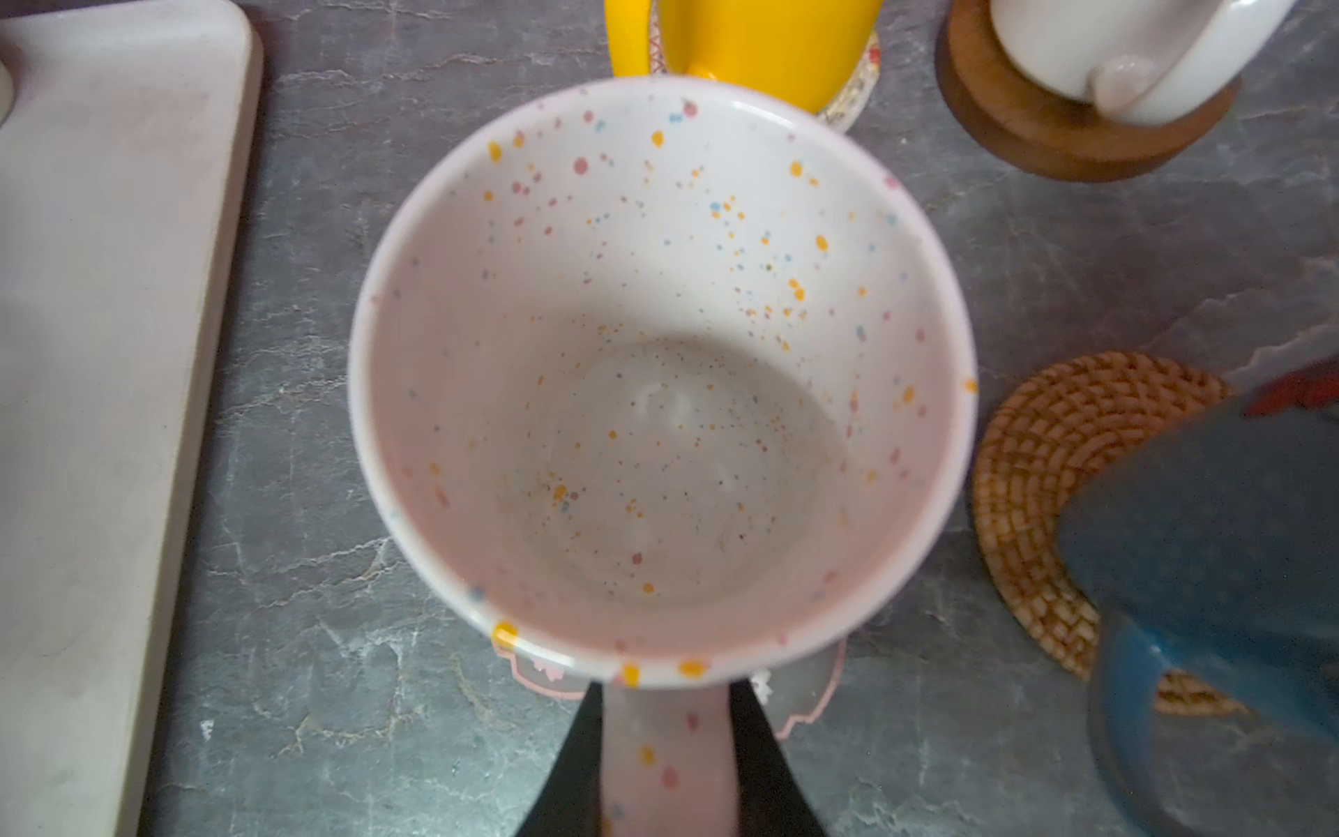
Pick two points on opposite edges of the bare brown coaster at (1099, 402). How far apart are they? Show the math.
Real size: about 9.6 cm
Edges: (1009, 607), (1137, 353)
Size in pixels = sqrt((1137 - 1009)^2 + (607 - 353)^2) = 284 px
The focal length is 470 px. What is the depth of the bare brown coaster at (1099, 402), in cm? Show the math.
Depth = focal length * real size / size in pixels = 470 * 9.6 / 284 = 15.9 cm
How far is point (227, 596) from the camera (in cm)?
16.8
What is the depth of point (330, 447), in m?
0.179
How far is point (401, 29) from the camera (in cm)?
22.7
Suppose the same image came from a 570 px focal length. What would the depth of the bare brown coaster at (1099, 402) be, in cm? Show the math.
Depth = focal length * real size / size in pixels = 570 * 9.6 / 284 = 19.3 cm
